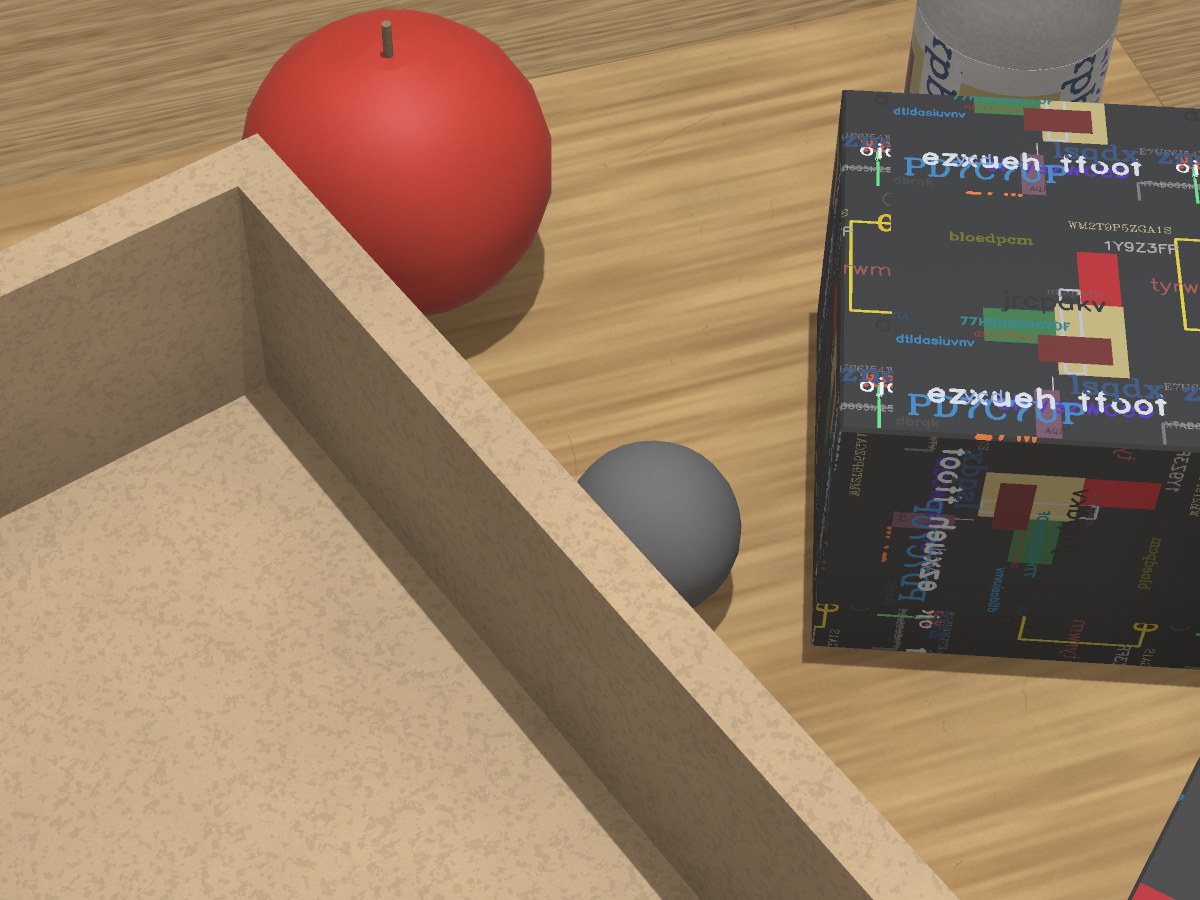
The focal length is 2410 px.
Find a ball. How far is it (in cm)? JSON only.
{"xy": [670, 512], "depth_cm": 56.2}
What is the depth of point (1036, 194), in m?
0.570
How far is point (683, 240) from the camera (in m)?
0.675
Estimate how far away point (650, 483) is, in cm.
56.4
